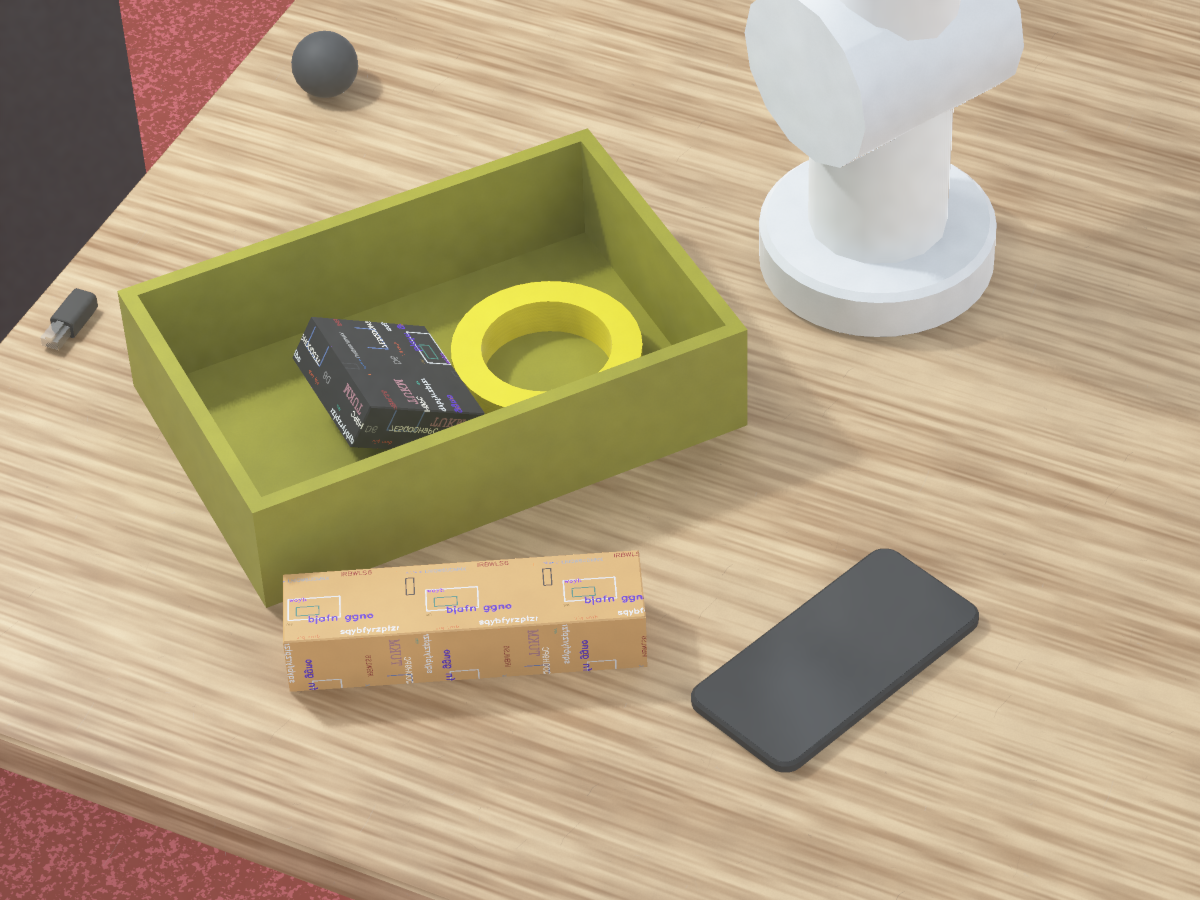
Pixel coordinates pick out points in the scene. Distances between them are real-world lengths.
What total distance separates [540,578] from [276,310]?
0.919ft

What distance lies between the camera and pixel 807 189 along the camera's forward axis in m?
2.107

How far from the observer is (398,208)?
6.726 feet

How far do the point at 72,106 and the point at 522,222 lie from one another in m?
0.797

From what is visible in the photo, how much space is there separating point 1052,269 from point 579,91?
335 millimetres

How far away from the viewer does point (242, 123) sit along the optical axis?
7.291ft

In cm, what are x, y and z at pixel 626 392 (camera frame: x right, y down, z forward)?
(1.5, -3.2, 195.1)

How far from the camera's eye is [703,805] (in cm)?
182.0

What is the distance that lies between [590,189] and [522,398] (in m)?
0.165

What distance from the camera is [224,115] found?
2.229 metres

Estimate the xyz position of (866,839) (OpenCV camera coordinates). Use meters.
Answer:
(0.137, 0.200, 1.801)

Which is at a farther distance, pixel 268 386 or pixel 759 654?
pixel 268 386

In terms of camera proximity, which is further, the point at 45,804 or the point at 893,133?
the point at 45,804

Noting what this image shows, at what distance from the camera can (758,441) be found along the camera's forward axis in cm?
200.7

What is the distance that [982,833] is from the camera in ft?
5.909

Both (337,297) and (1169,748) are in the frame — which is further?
(337,297)

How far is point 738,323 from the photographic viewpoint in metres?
1.967
